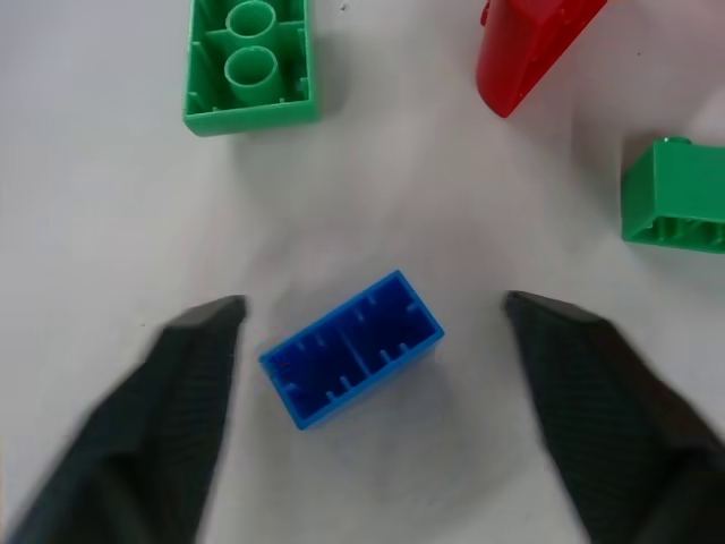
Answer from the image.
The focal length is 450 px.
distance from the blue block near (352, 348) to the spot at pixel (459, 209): 5.0 cm.
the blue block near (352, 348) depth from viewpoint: 9.6 cm.
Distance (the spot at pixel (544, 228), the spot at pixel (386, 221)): 4.1 cm.
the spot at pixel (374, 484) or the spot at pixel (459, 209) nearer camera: The spot at pixel (374, 484).
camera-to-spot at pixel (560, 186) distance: 12.0 cm.
